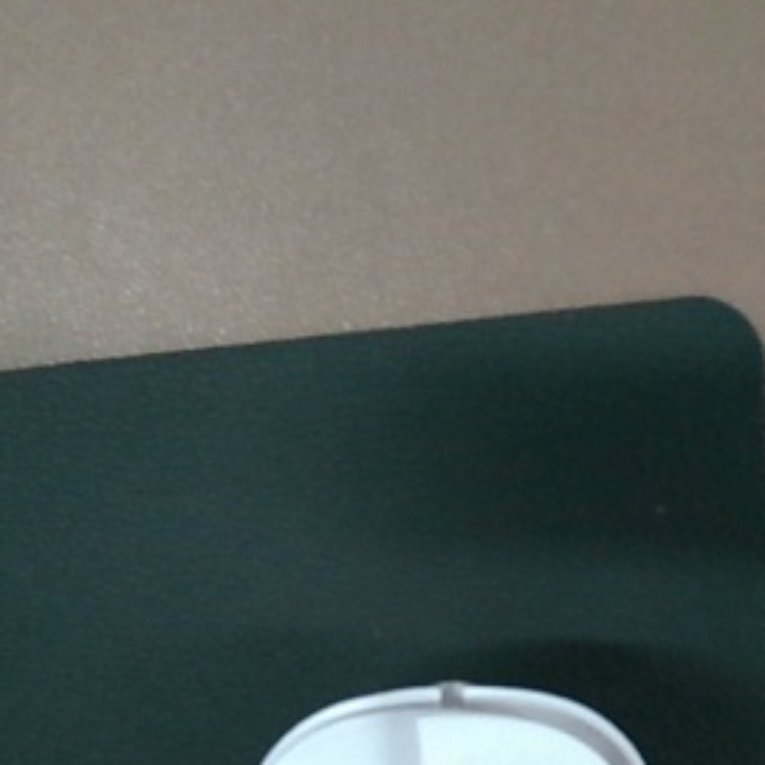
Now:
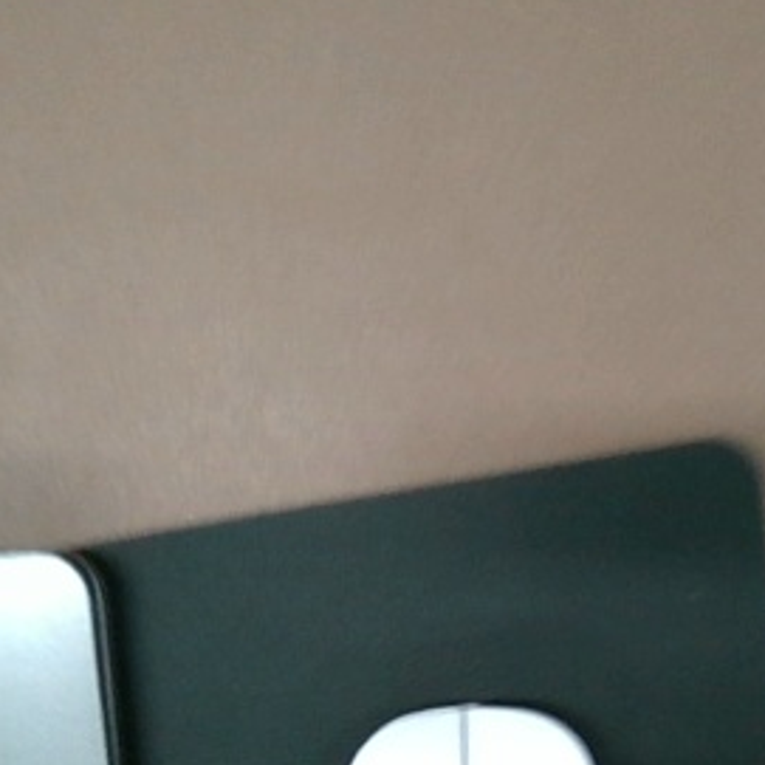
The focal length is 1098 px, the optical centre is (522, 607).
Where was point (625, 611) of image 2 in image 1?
[565, 530]
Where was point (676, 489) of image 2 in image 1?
[645, 369]
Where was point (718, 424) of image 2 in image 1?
[710, 284]
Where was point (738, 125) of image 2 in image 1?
out of view
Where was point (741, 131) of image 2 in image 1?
out of view
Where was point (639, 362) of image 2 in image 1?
[608, 188]
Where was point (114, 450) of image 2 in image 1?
out of view
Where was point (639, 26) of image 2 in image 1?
out of view
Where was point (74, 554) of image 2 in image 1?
out of view
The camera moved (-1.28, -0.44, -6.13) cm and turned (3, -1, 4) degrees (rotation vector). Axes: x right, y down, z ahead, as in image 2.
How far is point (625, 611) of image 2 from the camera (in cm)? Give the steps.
Same point in image 1: (565, 530)
Lens distortion: small
With the camera's turn undone = (565, 530) rotated by (-3, 1, -4) degrees = (581, 584)
Disparity in x = 581 - 625 = -44 px
Pixels from centre = 581 - 522 = 59 px
Depth = (focal length × move right - pixels from centre × move ahead) / disparity = (1098 × (-1.28) - 59 × (-6.13)) / (-44) = (-1405.44 - (-361.67)) / (-44) = -1043.77 / (-44) = 23.7 cm
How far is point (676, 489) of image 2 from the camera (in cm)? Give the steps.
Same point in image 1: (645, 369)
Lens distortion: small
With the camera's turn undone = (645, 369) rotated by (-3, 1, -4) degrees = (648, 420)
Disparity in y = 420 - 489 = -69 px
Pixels from centre = 420 - 607 = -187 px
Depth = (focal length × move down - pixels from centre × move ahead) / disparity = (1098 × (-0.44) - (-187) × (-6.13)) / (-69) = (-483.12 - 1146.31) / (-69) = -1629.43 / (-69) = 23.6 cm
